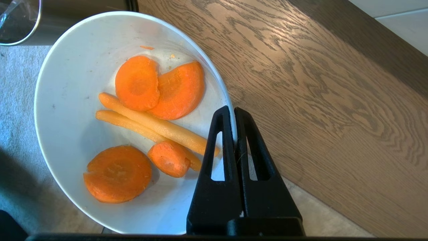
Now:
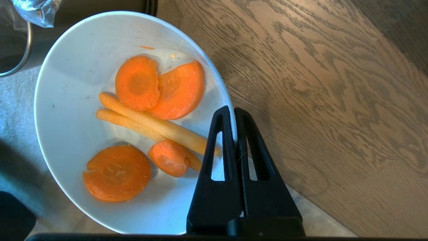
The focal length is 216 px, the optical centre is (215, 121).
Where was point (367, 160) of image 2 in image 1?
[329, 130]
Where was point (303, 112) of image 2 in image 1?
[264, 90]
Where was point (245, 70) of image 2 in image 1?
[211, 59]
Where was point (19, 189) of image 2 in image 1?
[16, 205]
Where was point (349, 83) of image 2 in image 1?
[295, 60]
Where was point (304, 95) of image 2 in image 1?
[261, 75]
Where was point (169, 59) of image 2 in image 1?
moved
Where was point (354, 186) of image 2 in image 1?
[324, 158]
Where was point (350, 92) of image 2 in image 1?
[298, 68]
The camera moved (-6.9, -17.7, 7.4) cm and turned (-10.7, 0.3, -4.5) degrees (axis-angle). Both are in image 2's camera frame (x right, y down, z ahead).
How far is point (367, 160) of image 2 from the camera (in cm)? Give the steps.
Same point in image 1: (329, 130)
Lens distortion: small
Corrected for the turn = (329, 130) rotated by (10.7, -0.3, 4.5) degrees = (329, 98)
Shift in y = 98 - 160 = -62 px
Pixels from centre = 98 - 121 = -23 px
Depth = (focal length · move down - pixels from centre · move ahead) / shift = (216 · (-17.7) - (-23) · 7.4) / (-62) = (-3823.2 - (-170.2)) / (-62) = -3653 / (-62) = 58.9 cm
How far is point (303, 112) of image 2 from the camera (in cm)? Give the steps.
Same point in image 1: (264, 90)
Lens distortion: small
Corrected for the turn = (264, 90) rotated by (10.7, -0.3, 4.5) degrees = (269, 51)
Shift in y = 51 - 112 = -61 px
Pixels from centre = 51 - 121 = -70 px
Depth = (focal length · move down - pixels from centre · move ahead) / shift = (216 · (-17.7) - (-70) · 7.4) / (-61) = (-3823.2 - (-518)) / (-61) = -3305.2 / (-61) = 54.2 cm
